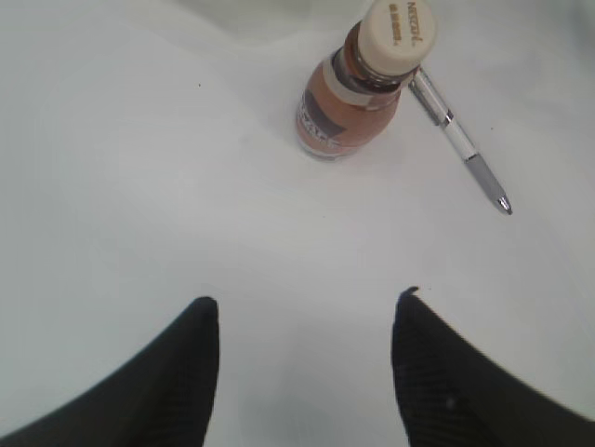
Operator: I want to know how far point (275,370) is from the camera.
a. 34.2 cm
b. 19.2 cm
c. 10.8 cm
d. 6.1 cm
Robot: a
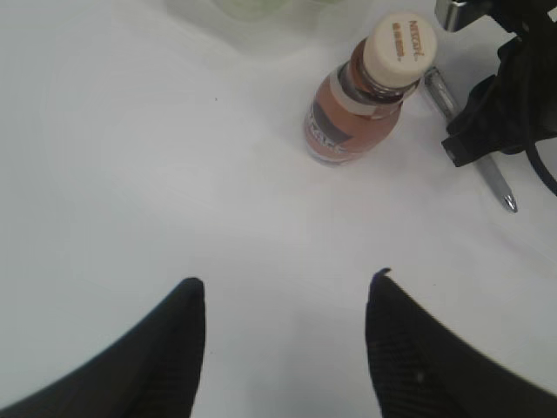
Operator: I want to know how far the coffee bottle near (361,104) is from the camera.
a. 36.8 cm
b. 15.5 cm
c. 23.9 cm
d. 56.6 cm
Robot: c
